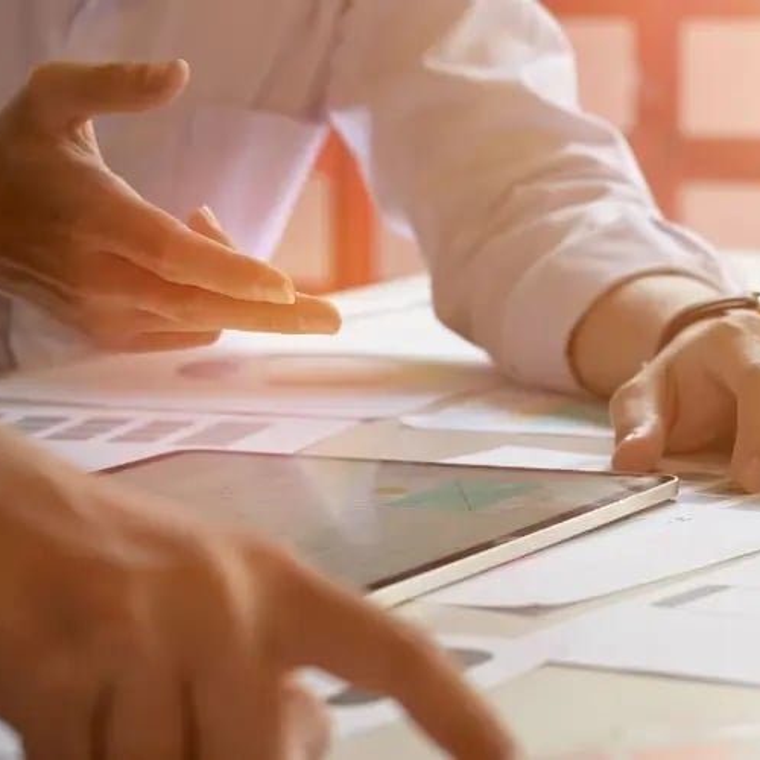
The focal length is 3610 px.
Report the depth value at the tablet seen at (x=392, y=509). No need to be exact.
About 1.26 m.

